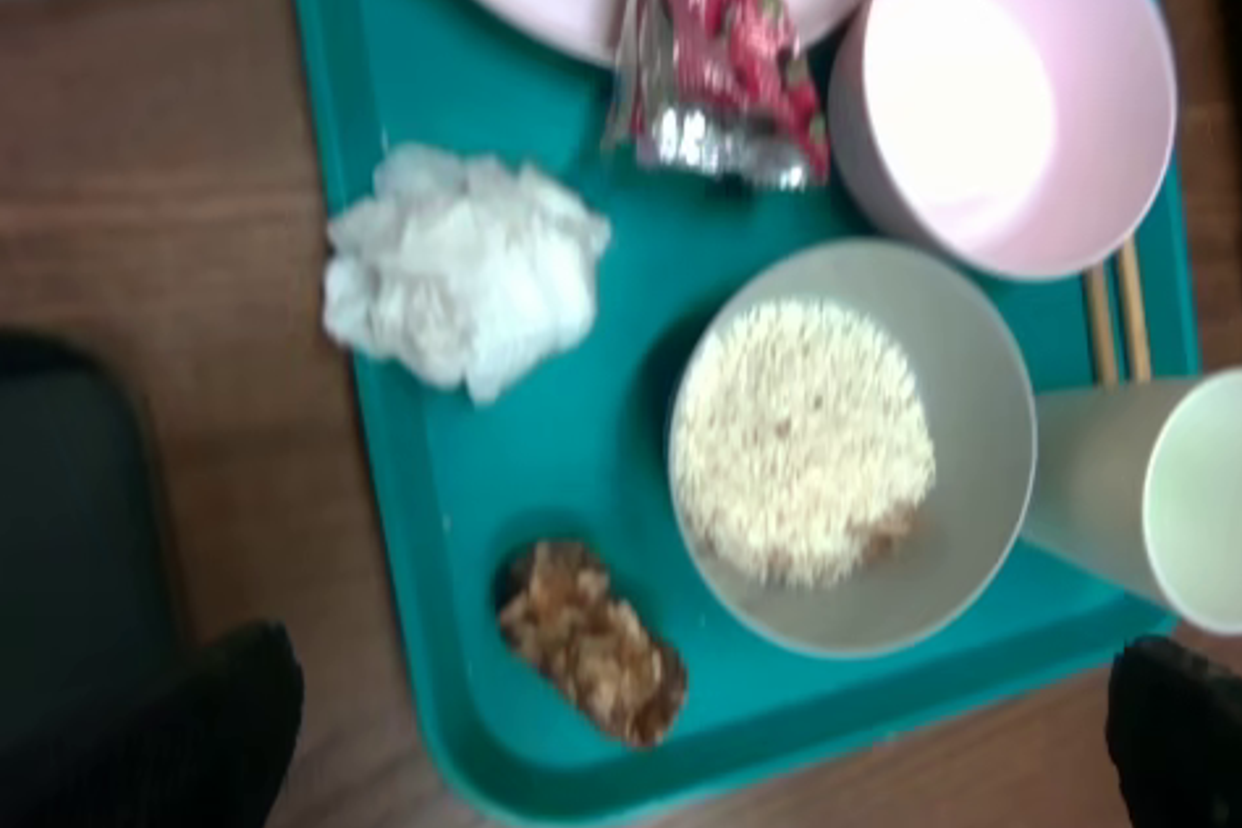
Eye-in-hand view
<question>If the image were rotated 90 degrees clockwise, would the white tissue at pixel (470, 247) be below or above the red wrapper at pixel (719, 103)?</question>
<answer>above</answer>
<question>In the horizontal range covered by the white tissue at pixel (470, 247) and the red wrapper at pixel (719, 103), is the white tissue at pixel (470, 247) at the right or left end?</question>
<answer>left</answer>
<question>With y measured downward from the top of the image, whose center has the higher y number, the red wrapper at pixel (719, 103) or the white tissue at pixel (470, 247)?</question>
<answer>the white tissue</answer>
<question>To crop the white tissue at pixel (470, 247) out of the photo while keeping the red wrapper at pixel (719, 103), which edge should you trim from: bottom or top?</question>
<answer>bottom</answer>
